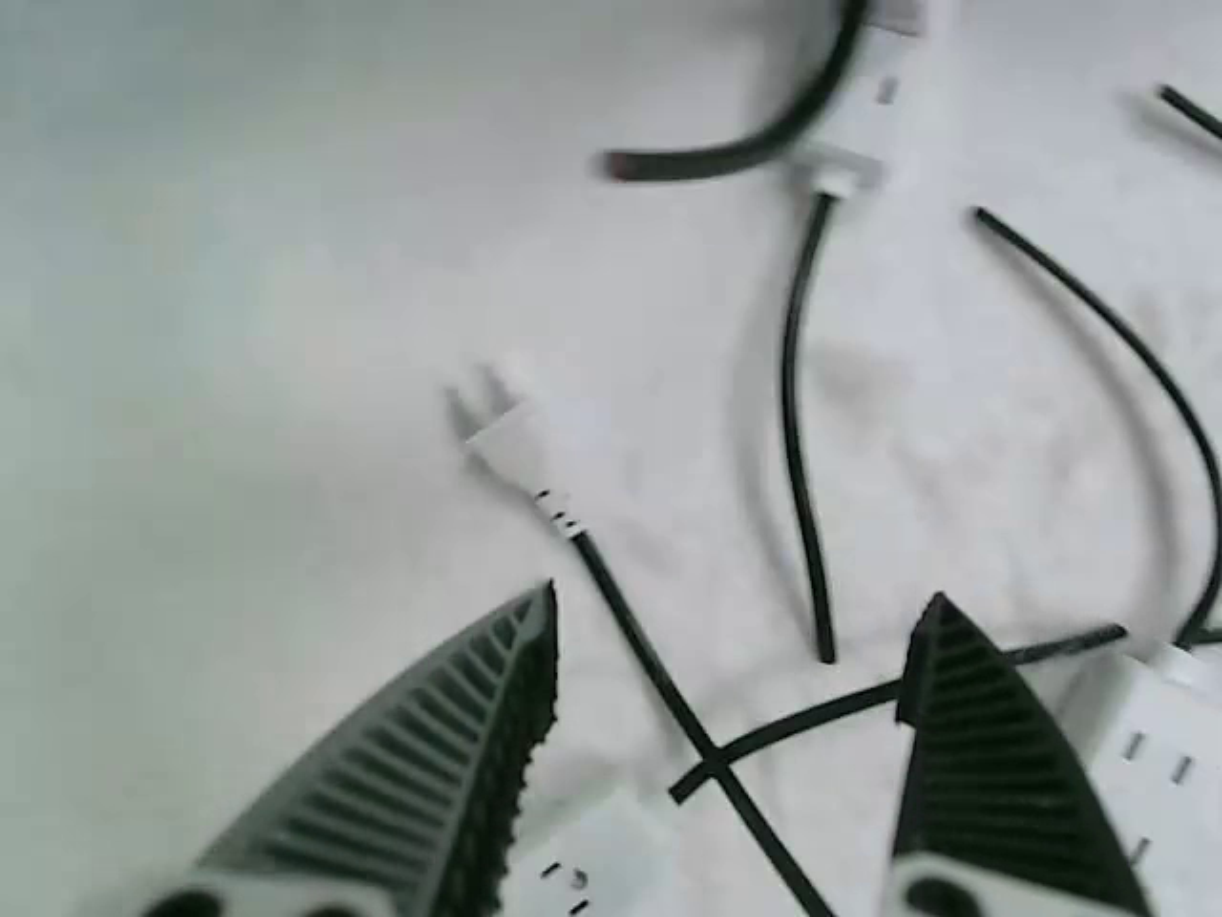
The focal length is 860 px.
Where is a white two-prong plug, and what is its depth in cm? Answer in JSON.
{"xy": [503, 421], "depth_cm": 22.6}
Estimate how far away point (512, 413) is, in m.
0.225
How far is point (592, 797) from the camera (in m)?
0.233
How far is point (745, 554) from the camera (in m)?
0.229
